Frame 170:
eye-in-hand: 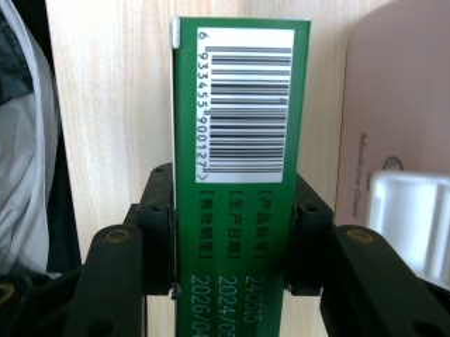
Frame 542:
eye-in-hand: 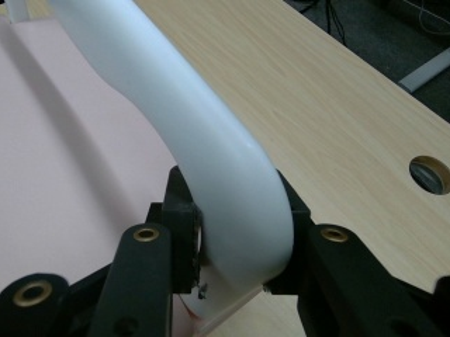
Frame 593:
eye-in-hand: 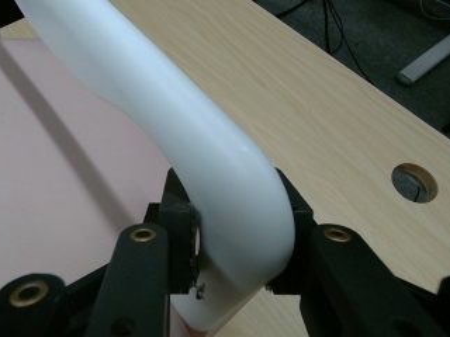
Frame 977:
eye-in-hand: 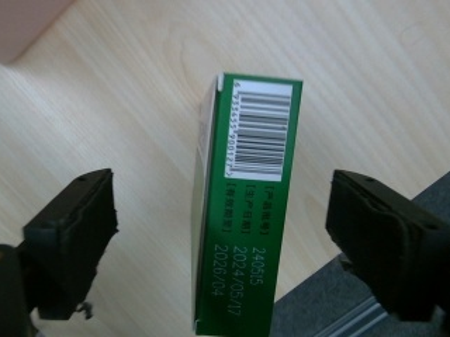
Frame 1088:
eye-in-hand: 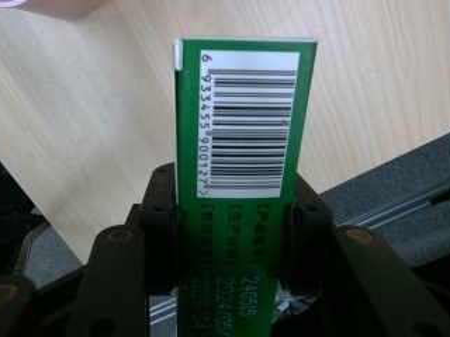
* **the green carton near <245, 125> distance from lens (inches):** 2.9
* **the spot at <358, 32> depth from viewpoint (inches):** 12.5
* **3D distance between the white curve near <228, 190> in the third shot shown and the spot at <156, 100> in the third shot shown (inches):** 1.1
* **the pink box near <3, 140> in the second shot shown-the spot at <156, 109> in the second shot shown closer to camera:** spot at <156, 109> in the second shot shown
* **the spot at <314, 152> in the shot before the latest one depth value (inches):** 9.8
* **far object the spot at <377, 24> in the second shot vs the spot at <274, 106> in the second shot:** spot at <377, 24> in the second shot
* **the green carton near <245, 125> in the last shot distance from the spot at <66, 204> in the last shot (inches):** 12.5
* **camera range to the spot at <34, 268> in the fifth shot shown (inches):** 43.4
